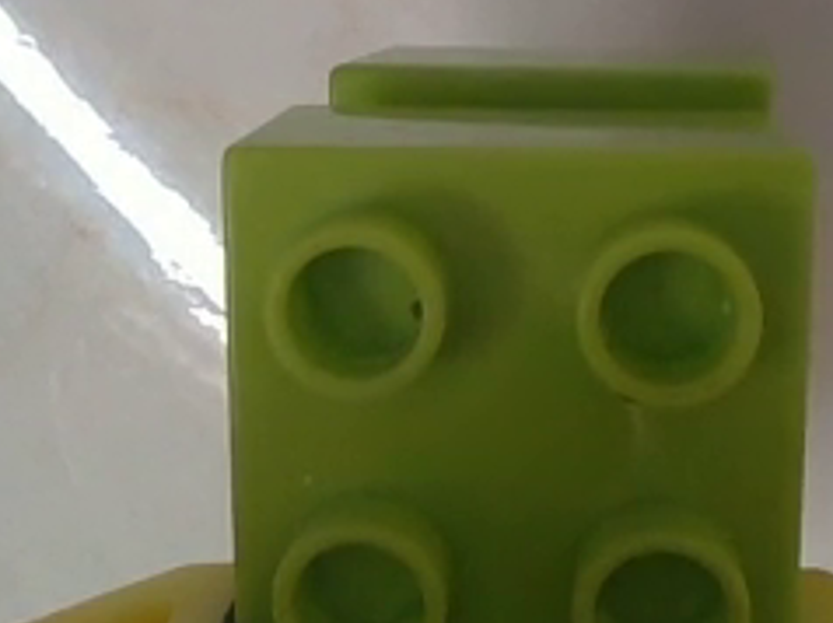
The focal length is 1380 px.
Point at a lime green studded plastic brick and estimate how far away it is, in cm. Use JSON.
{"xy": [523, 271], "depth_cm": 7.6}
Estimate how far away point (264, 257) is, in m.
0.08
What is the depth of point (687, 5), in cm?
14.9
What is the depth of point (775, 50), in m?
0.15
